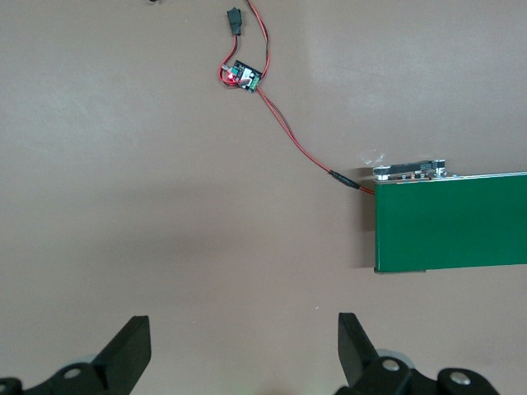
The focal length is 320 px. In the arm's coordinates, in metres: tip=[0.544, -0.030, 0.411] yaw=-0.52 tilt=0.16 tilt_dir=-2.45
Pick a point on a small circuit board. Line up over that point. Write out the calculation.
Small circuit board: pixel (245, 74)
Where the gripper would land: (273, 180)
Gap right in the image ≈ -0.041 m
Gap up in the image ≈ 0.179 m
Image right, in the arm's axes = (cos(yaw), sin(yaw)) = (cos(-0.52), sin(-0.52)) = (0.868, -0.497)
Image up, in the arm's axes = (-sin(yaw), cos(yaw)) = (0.497, 0.868)
Move = gap right × image right + gap up × image up = -0.041 × (0.868, -0.497) + 0.179 × (0.497, 0.868) = (0.053, 0.176) m
New position = tip + move = (0.544, -0.030) + (0.053, 0.176) = (0.597, 0.146) m
Distance to move = √(0.053² + 0.176²) = 0.184 m
Already lined up (within 0.02 m)? 0.184 ≥ 0.02, so no
